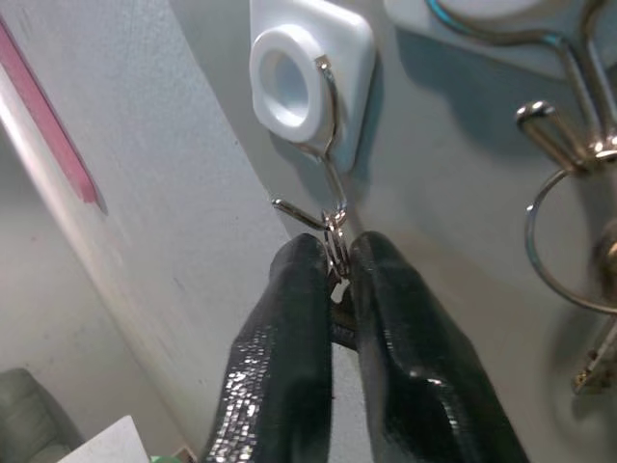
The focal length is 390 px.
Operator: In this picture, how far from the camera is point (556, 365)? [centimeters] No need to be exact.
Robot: About 9 centimeters
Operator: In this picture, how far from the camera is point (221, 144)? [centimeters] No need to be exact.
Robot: About 18 centimeters
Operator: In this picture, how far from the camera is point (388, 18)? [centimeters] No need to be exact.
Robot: About 8 centimeters
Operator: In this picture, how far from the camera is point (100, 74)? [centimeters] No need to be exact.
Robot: About 28 centimeters
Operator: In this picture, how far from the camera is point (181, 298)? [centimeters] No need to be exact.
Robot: About 41 centimeters
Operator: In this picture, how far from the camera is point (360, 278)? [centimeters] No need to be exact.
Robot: About 8 centimeters
